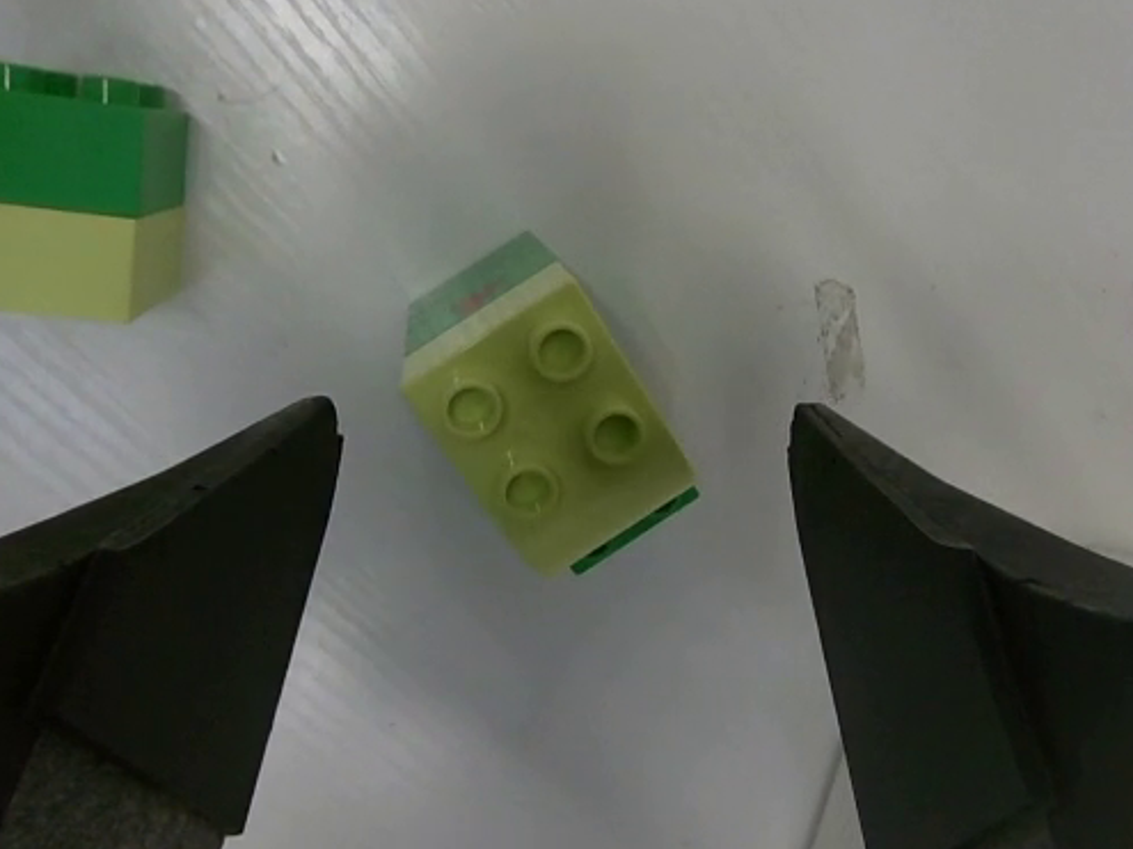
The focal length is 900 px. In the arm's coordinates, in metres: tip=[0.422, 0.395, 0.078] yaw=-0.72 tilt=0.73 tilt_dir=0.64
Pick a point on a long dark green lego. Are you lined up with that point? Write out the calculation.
Long dark green lego: at (37, 138)
Going straight down, the gripper lands at: (559, 419)
Gap right in the image: about -0.086 m
Gap up in the image: about 0.046 m
Image right, in the arm's axes = (cos(yaw), sin(yaw)) = (cos(-0.72), sin(-0.72)) = (0.752, -0.659)
Image up, in the arm's axes = (-sin(yaw), cos(yaw)) = (0.659, 0.752)
Move = gap right * image right + gap up * image up = -0.086 * (0.752, -0.659) + 0.046 * (0.659, 0.752) = (-0.034, 0.091) m
New position = tip + move = (0.422, 0.395) + (-0.034, 0.091) = (0.388, 0.486) m
Length of the move = sqrt((-0.034)^2 + 0.091^2) = 0.097 m
Lined up (within 0.02 m)? 0.097 >= 0.02, so no
